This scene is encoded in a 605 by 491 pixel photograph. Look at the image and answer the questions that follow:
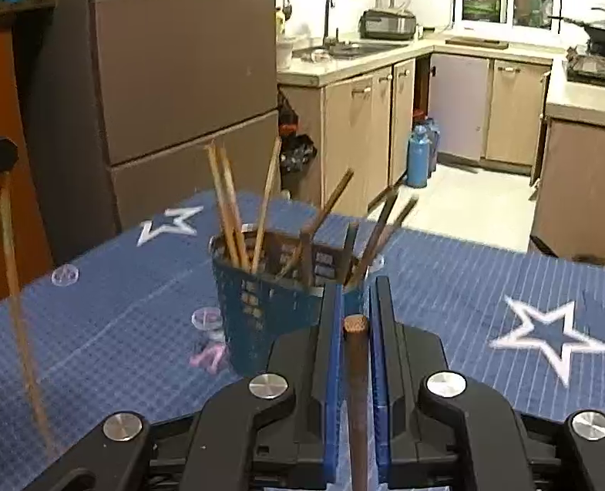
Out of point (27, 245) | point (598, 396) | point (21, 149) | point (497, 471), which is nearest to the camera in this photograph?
point (497, 471)

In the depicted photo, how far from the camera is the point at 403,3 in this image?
3069 mm

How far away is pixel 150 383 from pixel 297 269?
7.87 inches

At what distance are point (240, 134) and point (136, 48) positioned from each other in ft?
1.335

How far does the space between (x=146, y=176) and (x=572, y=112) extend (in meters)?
1.217

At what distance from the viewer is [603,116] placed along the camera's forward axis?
1.195 metres

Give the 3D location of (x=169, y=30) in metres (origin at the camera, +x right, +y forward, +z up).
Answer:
(-0.300, 0.927, 0.452)

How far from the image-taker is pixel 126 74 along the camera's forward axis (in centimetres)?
88.3

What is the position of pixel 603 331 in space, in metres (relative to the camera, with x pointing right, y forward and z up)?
(0.358, 0.488, -0.120)

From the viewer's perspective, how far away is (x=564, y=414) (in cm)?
39.4

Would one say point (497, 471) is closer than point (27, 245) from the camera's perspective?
Yes

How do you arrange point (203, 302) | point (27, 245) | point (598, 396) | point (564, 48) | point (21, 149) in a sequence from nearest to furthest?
point (598, 396) → point (203, 302) → point (21, 149) → point (27, 245) → point (564, 48)

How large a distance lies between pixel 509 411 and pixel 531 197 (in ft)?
9.200

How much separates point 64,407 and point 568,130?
4.744 ft

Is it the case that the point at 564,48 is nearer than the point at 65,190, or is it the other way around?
the point at 65,190

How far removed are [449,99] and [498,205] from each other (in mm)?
804

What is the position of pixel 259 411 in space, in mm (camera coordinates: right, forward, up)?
(-8, 80, -29)

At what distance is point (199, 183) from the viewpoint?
3.760 ft

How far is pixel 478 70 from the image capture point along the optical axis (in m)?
2.647

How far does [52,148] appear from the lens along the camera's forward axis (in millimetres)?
1073

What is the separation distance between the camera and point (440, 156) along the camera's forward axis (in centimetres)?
305.4

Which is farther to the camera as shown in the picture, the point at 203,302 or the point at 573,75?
the point at 573,75

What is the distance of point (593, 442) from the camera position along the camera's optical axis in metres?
0.062
